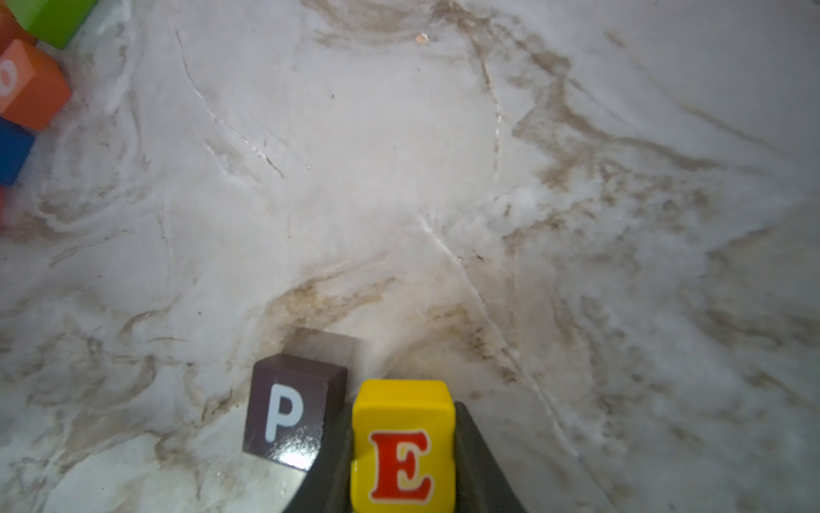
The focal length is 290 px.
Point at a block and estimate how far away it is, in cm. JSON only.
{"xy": [402, 465], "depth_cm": 7.8}
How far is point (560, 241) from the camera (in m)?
0.096
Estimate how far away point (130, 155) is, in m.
0.144
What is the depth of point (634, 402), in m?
0.087
